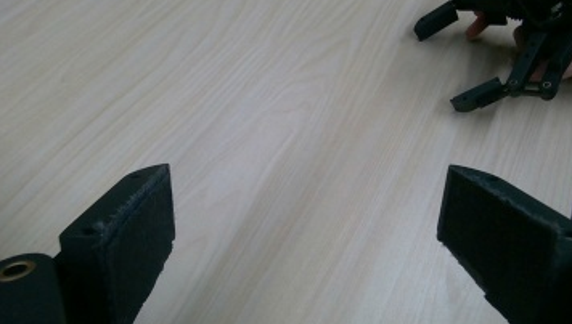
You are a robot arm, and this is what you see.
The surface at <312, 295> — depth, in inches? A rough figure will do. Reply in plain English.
The z-distance from the camera to the surface at <312, 295> is 9 in.

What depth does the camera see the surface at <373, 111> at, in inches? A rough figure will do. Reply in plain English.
The surface at <373, 111> lies at roughly 12 in from the camera.

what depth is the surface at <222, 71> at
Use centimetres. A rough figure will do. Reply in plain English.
From the lens, the surface at <222, 71> is about 31 cm away.

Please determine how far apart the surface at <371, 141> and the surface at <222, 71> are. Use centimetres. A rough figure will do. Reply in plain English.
The vector from the surface at <371, 141> to the surface at <222, 71> has a length of 15 cm.

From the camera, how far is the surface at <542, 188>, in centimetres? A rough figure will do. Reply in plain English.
The distance from the camera to the surface at <542, 188> is 30 cm.

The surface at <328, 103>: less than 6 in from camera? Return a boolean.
false

